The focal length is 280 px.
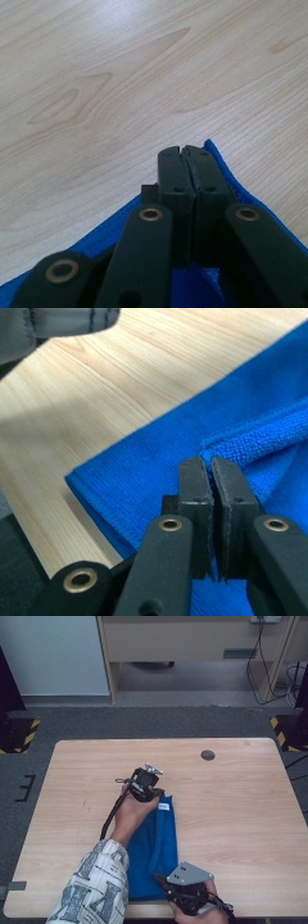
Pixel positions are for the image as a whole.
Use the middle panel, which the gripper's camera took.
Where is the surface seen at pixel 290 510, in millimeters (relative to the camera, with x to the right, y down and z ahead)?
(77, 27, 151)

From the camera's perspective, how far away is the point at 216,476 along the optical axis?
0.304 ft

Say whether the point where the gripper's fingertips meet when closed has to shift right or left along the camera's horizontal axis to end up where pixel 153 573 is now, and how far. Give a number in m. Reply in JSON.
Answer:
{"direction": "left", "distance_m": 0.020}

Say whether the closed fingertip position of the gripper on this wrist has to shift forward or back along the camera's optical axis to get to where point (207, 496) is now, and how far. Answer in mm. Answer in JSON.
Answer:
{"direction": "back", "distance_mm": 32}

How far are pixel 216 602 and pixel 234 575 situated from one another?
52mm

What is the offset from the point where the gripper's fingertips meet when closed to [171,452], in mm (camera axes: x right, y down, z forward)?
(-8, -13, 75)

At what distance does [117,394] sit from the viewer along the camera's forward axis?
24.6 cm

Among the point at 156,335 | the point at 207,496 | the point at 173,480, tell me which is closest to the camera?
the point at 207,496

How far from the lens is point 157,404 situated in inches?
9.07

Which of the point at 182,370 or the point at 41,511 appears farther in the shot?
the point at 182,370

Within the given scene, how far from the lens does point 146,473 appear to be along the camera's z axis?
17.7 centimetres

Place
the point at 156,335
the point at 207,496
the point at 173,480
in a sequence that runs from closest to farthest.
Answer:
the point at 207,496, the point at 173,480, the point at 156,335

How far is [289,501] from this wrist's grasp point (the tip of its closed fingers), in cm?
7.5

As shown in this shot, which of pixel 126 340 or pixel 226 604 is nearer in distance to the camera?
pixel 226 604

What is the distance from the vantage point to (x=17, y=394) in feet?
0.874

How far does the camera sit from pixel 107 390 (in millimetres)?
251

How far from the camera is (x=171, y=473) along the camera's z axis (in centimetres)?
17.7

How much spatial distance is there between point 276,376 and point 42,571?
0.743 ft

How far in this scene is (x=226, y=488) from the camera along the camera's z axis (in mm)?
82

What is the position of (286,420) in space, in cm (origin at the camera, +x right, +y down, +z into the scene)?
(7.9, -2.5, 15.8)

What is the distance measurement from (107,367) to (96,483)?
145 mm

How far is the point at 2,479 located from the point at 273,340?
268 mm

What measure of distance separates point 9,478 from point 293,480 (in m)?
0.190

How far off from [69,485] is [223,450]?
9.6 centimetres

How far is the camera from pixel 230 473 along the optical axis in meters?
0.093

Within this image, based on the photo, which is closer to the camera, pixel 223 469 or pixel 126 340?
pixel 223 469

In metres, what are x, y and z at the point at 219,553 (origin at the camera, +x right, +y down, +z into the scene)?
(0.019, 0.026, 0.078)
